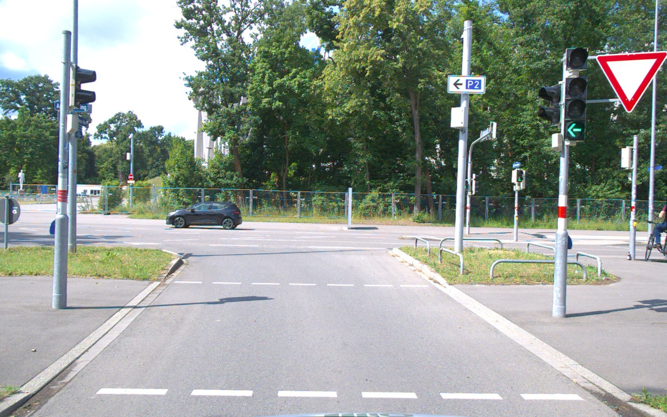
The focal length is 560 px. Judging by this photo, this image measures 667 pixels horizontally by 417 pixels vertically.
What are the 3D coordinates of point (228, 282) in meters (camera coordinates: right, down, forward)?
(-2.03, 1.36, 10.35)

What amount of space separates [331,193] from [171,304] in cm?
3481

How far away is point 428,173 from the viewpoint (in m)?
43.7

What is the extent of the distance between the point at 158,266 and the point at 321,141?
1227 inches

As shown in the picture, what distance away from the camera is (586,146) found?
153 ft

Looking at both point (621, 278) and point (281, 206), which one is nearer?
point (621, 278)

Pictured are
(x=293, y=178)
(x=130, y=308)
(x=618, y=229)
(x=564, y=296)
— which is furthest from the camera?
(x=293, y=178)

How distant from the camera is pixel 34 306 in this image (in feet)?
24.8

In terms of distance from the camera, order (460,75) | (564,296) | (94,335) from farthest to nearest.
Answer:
(460,75), (564,296), (94,335)

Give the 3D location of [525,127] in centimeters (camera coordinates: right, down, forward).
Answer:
(1470, -588, 4421)

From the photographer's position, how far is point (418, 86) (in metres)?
37.7

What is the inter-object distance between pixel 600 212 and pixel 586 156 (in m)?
6.70

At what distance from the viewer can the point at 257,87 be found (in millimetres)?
40671

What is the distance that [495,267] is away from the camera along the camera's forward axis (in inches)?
483

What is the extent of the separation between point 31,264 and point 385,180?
3403 centimetres

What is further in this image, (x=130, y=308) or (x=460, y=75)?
(x=460, y=75)

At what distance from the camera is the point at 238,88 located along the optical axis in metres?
42.7

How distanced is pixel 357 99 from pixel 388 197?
8.93 m

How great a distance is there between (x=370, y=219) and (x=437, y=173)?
738 centimetres

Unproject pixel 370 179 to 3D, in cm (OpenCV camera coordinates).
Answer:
(256, -201, 4517)

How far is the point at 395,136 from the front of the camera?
43.0 metres

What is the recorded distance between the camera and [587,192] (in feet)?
143

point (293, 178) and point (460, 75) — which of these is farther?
point (293, 178)
